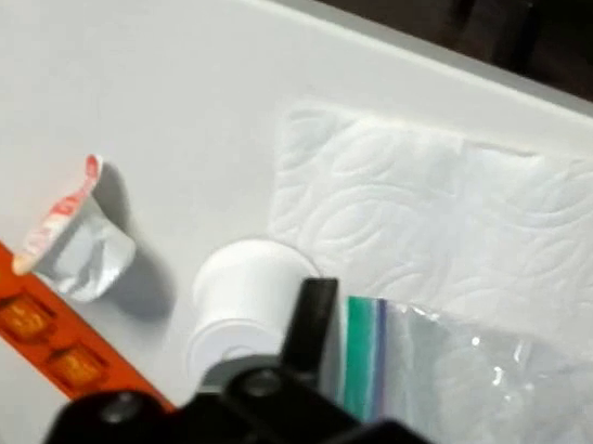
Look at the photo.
Query: What's the z-distance of the spot at 86,218 from the camera?
Result: 0.273 m
Query: What is the distance between the camera and the spot at 134,395?
Result: 0.113 m
Query: Say the depth of the spot at 80,168.
Result: 0.288 m
